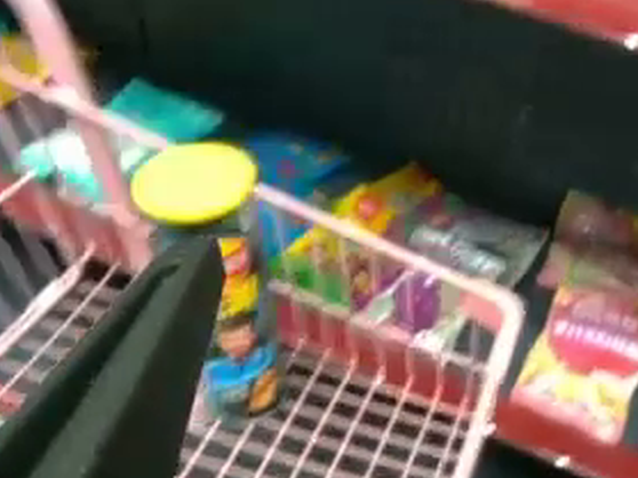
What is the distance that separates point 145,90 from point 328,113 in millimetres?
239

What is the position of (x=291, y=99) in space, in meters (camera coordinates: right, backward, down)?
(-0.030, -0.998, -0.178)

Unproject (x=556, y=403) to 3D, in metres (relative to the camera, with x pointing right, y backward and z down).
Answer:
(0.228, -0.678, 0.159)

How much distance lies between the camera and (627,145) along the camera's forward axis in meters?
0.788

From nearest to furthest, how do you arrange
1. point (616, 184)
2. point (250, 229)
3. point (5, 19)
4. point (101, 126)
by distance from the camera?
point (250, 229), point (101, 126), point (616, 184), point (5, 19)

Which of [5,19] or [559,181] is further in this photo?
[5,19]

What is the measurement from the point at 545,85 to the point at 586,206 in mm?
157

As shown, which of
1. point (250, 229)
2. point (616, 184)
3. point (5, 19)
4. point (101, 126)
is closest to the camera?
point (250, 229)

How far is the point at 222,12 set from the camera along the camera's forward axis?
97.5 centimetres

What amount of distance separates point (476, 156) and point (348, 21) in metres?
0.217

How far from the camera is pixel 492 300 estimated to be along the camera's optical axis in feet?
1.613

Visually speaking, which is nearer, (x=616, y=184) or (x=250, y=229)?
(x=250, y=229)

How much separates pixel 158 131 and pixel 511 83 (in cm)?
42.9

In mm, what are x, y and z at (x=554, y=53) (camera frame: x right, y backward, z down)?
(252, -777, -198)

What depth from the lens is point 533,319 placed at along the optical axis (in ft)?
2.524

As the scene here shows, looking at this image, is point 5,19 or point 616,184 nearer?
point 616,184

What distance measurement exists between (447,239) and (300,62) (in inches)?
12.03

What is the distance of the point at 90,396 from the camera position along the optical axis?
0.314 feet

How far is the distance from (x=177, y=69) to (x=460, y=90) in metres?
0.409

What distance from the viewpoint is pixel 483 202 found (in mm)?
933

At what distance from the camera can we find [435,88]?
34.51 inches

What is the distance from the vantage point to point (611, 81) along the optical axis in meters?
0.760

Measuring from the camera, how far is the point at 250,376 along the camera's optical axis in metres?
0.543
